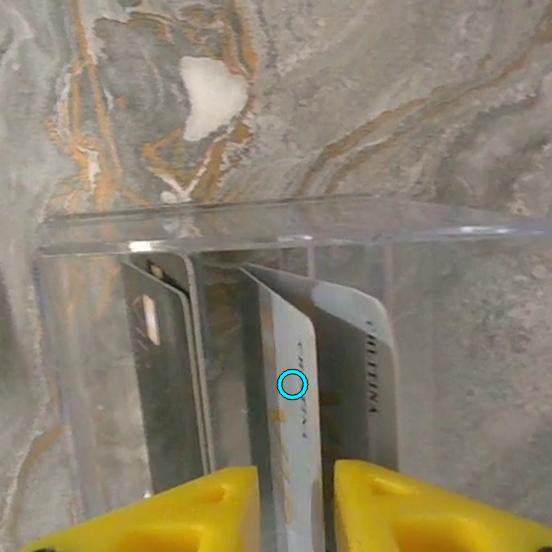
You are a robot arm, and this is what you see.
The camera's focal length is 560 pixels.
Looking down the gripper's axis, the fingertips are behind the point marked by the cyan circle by 0.5 cm.
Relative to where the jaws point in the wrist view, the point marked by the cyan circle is 1.6 cm up.
